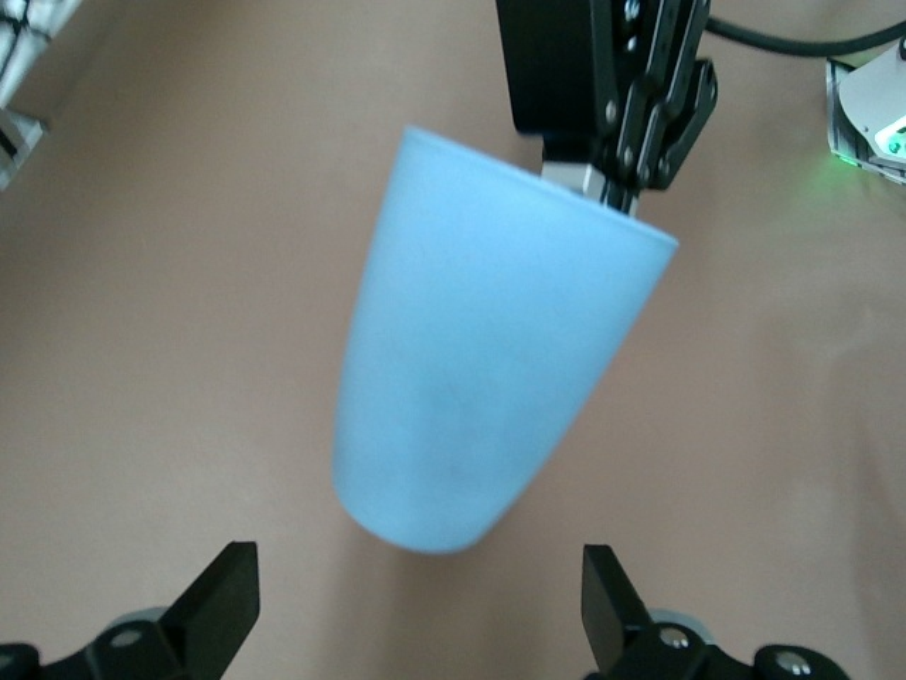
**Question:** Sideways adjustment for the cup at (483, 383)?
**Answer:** I'd say 1.9 centimeters right.

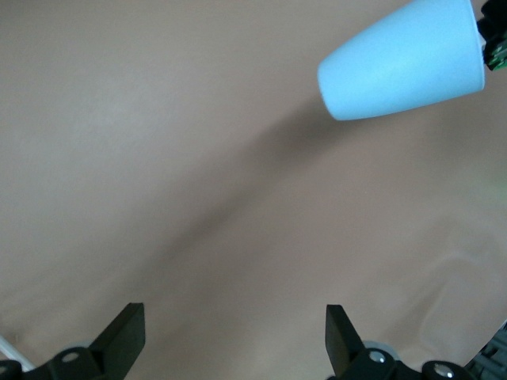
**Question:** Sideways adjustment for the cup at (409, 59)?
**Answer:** I'd say 13.3 centimeters right.

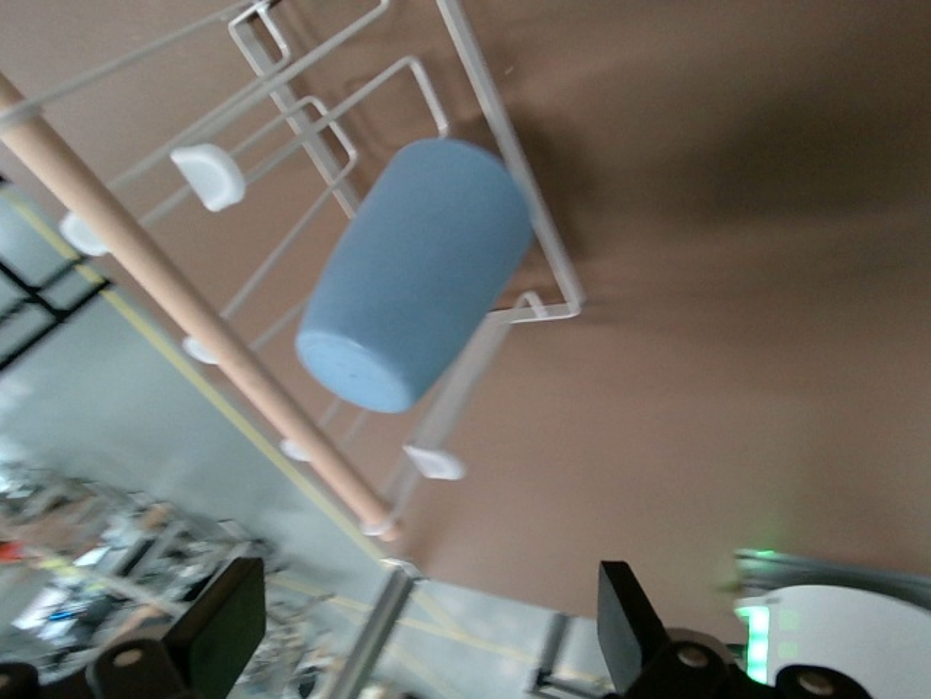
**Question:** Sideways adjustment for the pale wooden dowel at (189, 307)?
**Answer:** I'd say 9.5 centimeters left.

